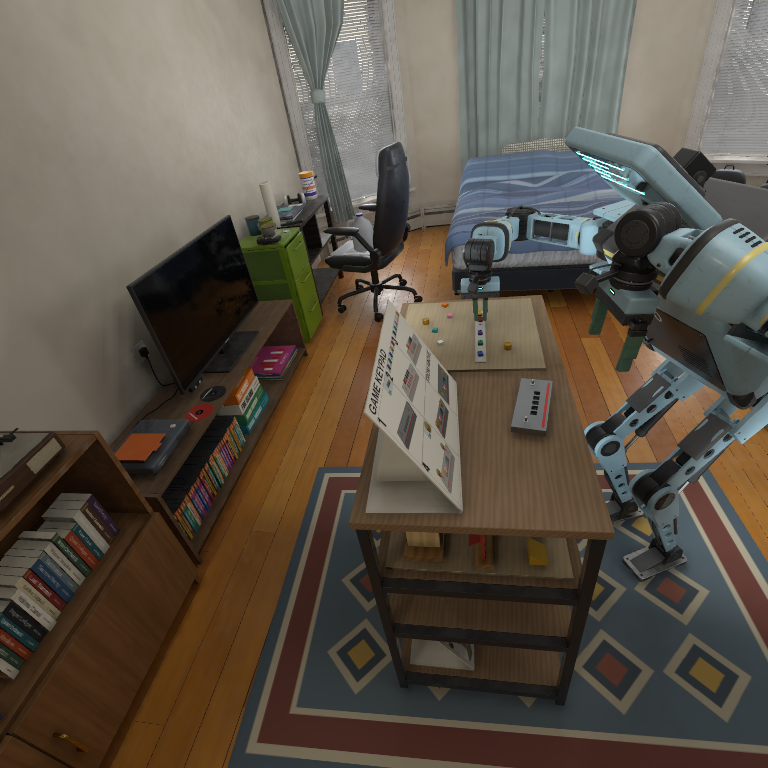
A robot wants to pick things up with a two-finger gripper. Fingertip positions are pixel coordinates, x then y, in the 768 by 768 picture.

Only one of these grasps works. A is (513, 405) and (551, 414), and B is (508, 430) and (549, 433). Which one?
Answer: A

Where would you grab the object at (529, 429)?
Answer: [[513, 405], [552, 410]]

